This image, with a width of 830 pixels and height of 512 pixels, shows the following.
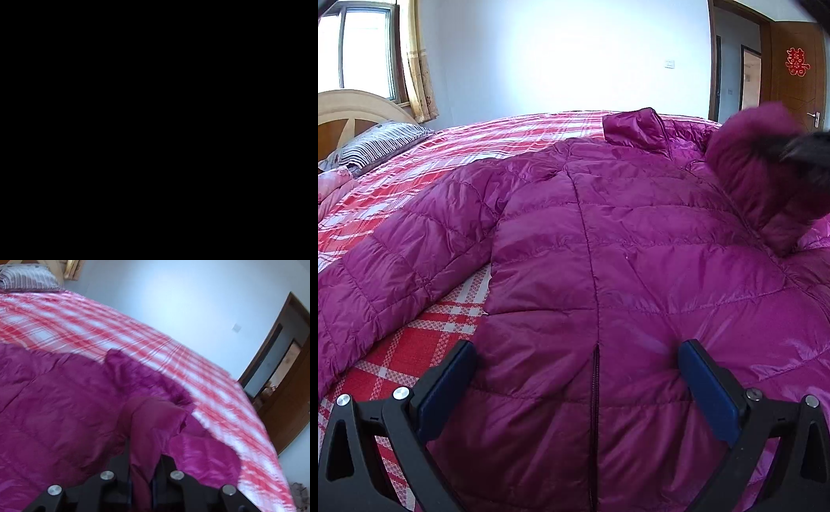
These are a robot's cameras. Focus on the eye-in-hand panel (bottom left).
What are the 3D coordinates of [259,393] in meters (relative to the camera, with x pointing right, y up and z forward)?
(2.669, -0.138, 3.758)

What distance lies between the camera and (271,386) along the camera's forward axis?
363.8cm

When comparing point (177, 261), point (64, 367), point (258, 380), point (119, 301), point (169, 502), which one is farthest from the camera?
point (258, 380)

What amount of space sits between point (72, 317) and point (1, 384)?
549 mm

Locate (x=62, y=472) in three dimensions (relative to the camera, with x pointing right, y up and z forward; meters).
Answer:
(-0.095, -0.088, 0.141)

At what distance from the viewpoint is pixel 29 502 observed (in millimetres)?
95

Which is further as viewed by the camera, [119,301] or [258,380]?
[258,380]

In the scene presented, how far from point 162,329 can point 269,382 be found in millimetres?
3322

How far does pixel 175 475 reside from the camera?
73 mm

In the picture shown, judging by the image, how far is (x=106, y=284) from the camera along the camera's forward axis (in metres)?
1.91

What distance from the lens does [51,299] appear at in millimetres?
749

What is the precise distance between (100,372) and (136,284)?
78.99 inches

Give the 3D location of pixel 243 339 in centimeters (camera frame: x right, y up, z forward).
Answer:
(115.2, 62.3, 195.7)

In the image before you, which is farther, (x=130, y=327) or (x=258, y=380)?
(x=258, y=380)

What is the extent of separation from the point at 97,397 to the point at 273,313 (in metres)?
2.43

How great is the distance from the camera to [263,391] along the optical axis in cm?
381.9

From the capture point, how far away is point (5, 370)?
18.8 cm

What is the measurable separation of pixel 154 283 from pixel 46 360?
2016 millimetres

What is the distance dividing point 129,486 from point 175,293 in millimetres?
2182

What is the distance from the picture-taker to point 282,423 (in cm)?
180.9

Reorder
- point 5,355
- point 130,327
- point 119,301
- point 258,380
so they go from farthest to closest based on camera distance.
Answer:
1. point 258,380
2. point 119,301
3. point 130,327
4. point 5,355

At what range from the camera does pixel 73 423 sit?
200 mm
